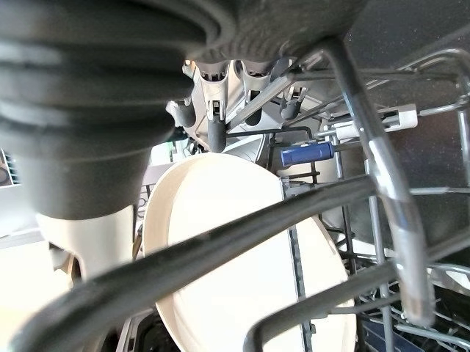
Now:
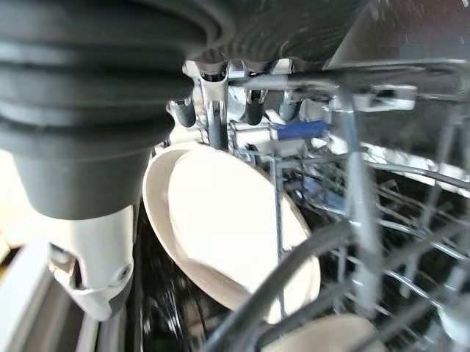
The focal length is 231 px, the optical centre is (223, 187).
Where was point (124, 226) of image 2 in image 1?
on the gripper
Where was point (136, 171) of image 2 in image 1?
on the gripper
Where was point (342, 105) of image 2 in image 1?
moved
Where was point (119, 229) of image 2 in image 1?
on the gripper
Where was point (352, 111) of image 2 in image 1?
moved
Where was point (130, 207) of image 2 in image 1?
on the gripper
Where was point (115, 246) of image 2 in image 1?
on the gripper
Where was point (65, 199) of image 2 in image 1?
on the gripper
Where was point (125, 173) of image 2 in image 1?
on the gripper
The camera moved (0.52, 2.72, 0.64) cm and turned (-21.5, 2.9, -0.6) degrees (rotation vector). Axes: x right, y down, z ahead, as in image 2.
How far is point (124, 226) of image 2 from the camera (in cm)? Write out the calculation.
Match in image 1: it moves with the camera, so can't triangulate
Estimated depth ≈ 7.5 cm
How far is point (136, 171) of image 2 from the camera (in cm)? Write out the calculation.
Match in image 1: it moves with the camera, so can't triangulate
Estimated depth ≈ 6.6 cm
